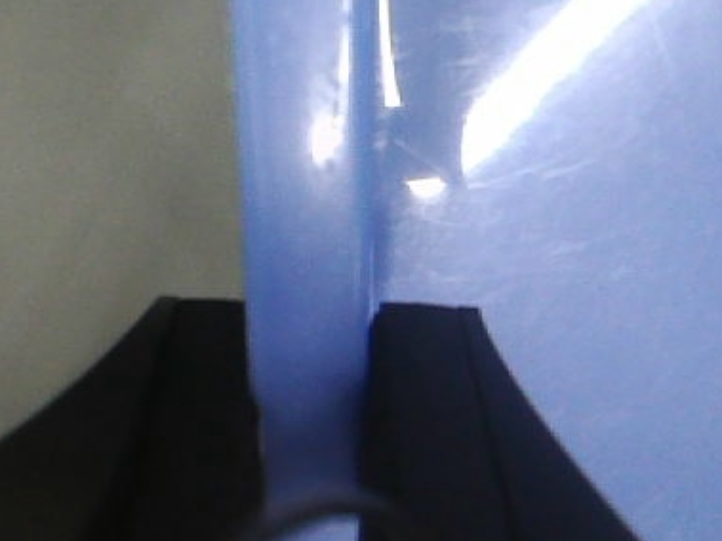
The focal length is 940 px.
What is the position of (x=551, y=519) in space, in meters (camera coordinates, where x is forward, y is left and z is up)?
(0.077, -0.015, -0.019)

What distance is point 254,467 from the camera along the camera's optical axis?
87 mm

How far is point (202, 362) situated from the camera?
0.099m

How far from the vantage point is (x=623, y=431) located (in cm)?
19.2

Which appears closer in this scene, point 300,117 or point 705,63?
point 300,117

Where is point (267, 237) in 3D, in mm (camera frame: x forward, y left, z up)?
(99, 10, 3)

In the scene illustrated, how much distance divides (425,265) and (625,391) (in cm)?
4.8

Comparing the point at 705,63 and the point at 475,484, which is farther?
the point at 705,63

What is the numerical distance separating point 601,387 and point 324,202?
0.104 m

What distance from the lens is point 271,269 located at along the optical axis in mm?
99

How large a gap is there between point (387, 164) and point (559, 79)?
0.104 ft

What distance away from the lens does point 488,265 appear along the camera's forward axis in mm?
171

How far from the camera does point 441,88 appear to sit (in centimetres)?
15.4

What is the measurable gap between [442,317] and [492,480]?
0.097ft

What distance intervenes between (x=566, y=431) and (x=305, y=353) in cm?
10.4

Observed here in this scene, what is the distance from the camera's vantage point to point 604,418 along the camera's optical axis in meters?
0.190

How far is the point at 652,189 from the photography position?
0.551ft

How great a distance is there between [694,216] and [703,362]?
3.1 centimetres

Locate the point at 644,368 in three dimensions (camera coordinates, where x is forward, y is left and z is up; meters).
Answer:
(0.185, -0.053, -0.018)

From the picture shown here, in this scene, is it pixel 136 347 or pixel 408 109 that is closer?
pixel 136 347

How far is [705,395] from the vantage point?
0.189 meters
